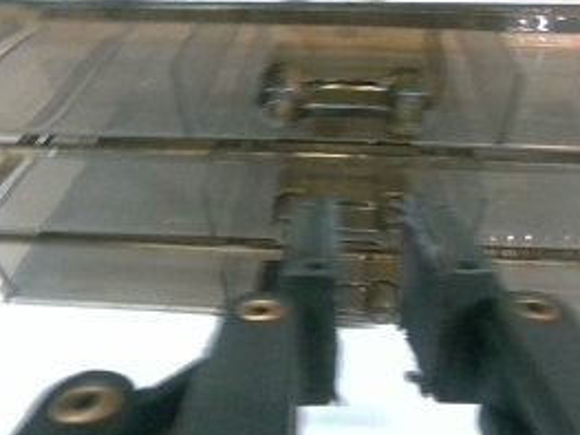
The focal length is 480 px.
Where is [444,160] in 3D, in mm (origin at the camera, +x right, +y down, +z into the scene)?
(31, -12, 94)

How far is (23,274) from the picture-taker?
16.0cm

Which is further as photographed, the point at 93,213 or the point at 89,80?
the point at 93,213

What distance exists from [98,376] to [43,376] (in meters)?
0.10

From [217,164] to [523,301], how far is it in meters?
0.08

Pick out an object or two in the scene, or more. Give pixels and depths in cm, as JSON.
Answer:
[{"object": "box", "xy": [131, 96], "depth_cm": 10.9}]

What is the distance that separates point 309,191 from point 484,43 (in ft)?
0.15

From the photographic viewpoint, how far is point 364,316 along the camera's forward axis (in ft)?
0.44

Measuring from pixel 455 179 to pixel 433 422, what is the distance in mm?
75

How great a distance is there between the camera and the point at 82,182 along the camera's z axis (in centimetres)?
12.9

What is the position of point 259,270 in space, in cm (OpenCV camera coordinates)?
(-0.8, 1.5, 13.8)

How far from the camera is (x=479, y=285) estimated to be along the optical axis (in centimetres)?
7.4

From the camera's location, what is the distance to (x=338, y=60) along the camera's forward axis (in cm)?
8.2

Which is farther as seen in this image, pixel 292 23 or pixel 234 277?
pixel 234 277

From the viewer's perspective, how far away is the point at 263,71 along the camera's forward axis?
0.10 m

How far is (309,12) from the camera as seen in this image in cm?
9.1

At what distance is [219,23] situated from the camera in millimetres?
94

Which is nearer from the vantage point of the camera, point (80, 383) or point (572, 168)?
point (80, 383)
